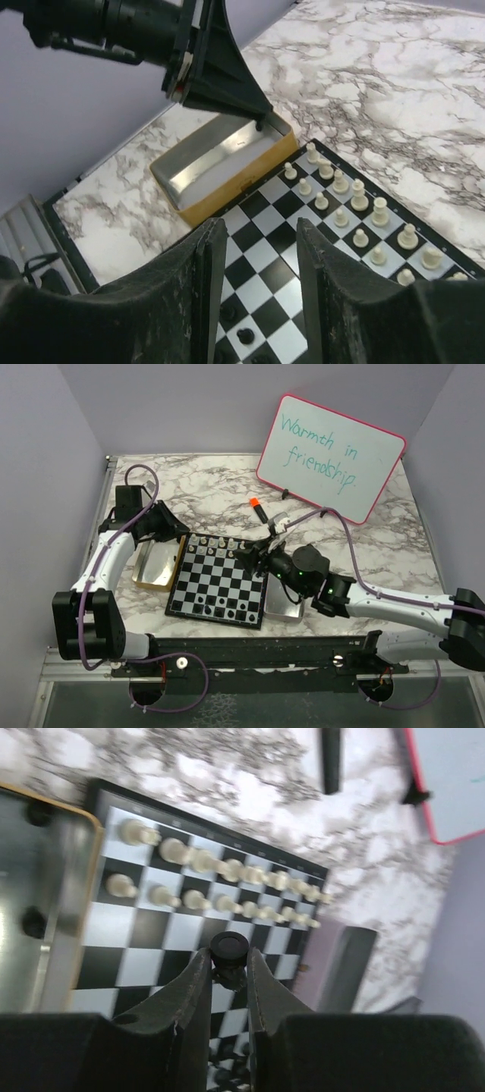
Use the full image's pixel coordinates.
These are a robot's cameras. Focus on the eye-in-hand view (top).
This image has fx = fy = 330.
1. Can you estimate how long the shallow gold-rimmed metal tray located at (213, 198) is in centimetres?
20.4
